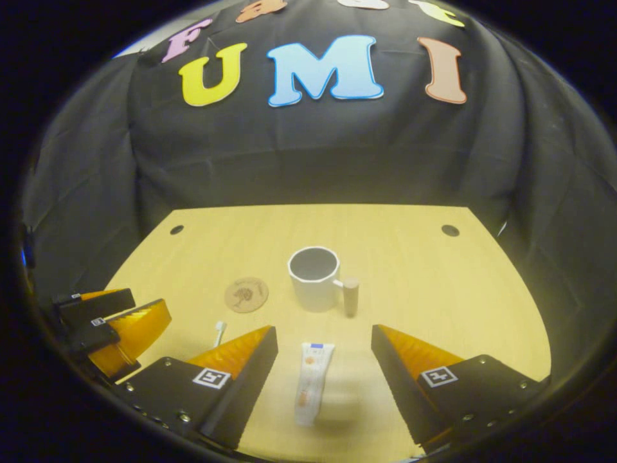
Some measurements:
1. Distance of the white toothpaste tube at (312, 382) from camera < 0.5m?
Yes.
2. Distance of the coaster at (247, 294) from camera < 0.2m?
No.
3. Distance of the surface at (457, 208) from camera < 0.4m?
No.
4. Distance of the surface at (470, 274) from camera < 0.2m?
No.
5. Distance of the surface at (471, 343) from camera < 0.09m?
No.
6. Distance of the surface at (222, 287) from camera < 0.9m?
Yes.
